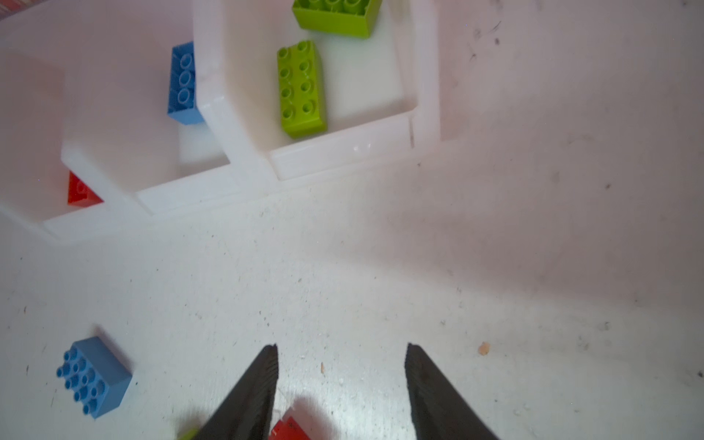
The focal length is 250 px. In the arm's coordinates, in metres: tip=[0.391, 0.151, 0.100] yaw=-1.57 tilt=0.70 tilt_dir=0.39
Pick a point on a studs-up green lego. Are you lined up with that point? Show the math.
Studs-up green lego: at (301, 90)
Where the gripper would land if lowered straight down: (373, 314)
Offset right in the image ≈ -0.044 m
Offset up in the image ≈ 0.153 m
Image right, in the arm's axes = (cos(yaw), sin(yaw)) = (cos(-1.57), sin(-1.57)) = (0.001, -1.000)
Image up, in the arm's axes = (-sin(yaw), cos(yaw)) = (1.000, 0.001)
Move = offset right × image right + offset up × image up = -0.044 × (0.001, -1.000) + 0.153 × (1.000, 0.001) = (0.153, 0.044) m
Target = tip + move = (0.391, 0.151) + (0.153, 0.044) = (0.544, 0.195) m
Length of the move = √(0.153² + 0.044²) = 0.159 m
Lined up (within 0.02 m)? 0.159 ≥ 0.02, so no
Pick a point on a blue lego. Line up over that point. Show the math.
Blue lego: at (94, 373)
Where the gripper would land if lowered straight down: (373, 314)
Offset right in the image ≈ -0.255 m
Offset up in the image ≈ -0.058 m
Image right, in the arm's axes = (cos(yaw), sin(yaw)) = (cos(-1.57), sin(-1.57)) = (0.001, -1.000)
Image up, in the arm's axes = (-sin(yaw), cos(yaw)) = (1.000, 0.001)
Move = offset right × image right + offset up × image up = -0.255 × (0.001, -1.000) + (-0.058) × (1.000, 0.001) = (-0.058, 0.255) m
Target = tip + move = (0.391, 0.151) + (-0.058, 0.255) = (0.333, 0.406) m
Length of the move = √((-0.058)² + 0.255²) = 0.262 m
Lined up before the move (within 0.02 m)? 0.262 ≥ 0.02, so no
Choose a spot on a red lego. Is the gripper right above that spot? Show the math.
Red lego: at (81, 197)
Where the gripper would land if lowered straight down: (373, 314)
Offset right in the image ≈ -0.288 m
Offset up in the image ≈ 0.097 m
Image right, in the arm's axes = (cos(yaw), sin(yaw)) = (cos(-1.57), sin(-1.57)) = (0.001, -1.000)
Image up, in the arm's axes = (-sin(yaw), cos(yaw)) = (1.000, 0.001)
Move = offset right × image right + offset up × image up = -0.288 × (0.001, -1.000) + 0.097 × (1.000, 0.001) = (0.097, 0.288) m
Target = tip + move = (0.391, 0.151) + (0.097, 0.288) = (0.488, 0.439) m
Length of the move = √(0.097² + 0.288²) = 0.304 m
Lined up (within 0.02 m)? 0.304 ≥ 0.02, so no
